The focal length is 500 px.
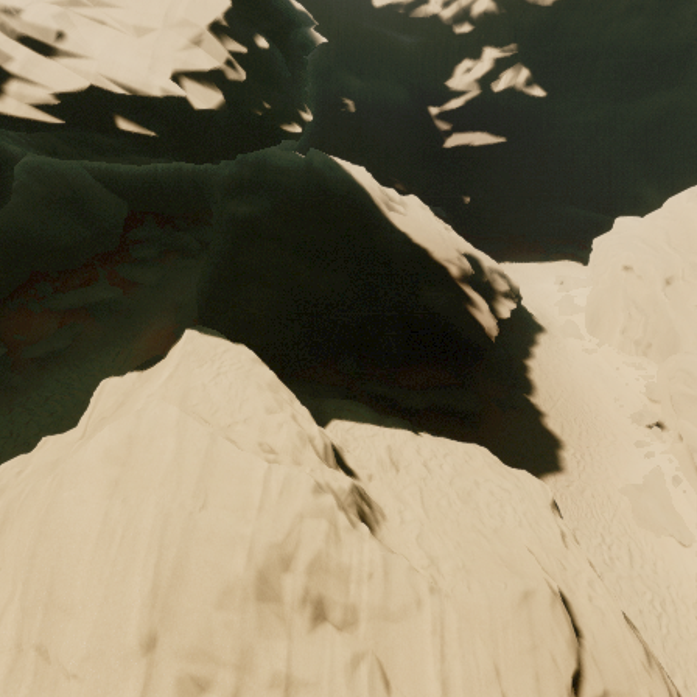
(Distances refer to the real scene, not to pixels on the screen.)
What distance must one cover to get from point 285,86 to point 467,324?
14538mm

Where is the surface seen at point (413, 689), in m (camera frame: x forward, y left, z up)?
(9.06, -1.17, -5.94)

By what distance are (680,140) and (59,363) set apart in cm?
7104

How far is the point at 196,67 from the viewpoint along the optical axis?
1466 centimetres

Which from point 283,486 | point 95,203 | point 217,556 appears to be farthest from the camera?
point 95,203

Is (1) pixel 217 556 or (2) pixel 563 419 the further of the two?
(2) pixel 563 419

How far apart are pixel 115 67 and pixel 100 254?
24260 millimetres

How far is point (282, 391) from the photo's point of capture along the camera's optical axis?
14.0m

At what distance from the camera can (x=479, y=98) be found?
176 ft

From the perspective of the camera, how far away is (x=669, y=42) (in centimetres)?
5287

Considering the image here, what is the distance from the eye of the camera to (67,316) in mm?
28604

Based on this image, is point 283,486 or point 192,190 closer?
point 283,486

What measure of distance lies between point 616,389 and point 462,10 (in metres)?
44.3

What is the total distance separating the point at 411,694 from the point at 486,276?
26.5 meters

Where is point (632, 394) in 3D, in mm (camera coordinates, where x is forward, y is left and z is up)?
(28830, -17054, -2693)

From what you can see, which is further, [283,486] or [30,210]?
[30,210]

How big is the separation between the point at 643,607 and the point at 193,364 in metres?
18.4

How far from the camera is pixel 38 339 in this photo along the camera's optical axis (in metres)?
26.5

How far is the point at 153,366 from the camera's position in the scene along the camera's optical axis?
47.8 ft

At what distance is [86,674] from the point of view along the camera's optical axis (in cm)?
811

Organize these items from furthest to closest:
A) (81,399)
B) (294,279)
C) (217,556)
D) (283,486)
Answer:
(294,279) → (81,399) → (283,486) → (217,556)

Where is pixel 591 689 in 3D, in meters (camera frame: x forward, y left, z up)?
(10.06, -4.90, -6.79)

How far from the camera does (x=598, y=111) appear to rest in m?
55.6
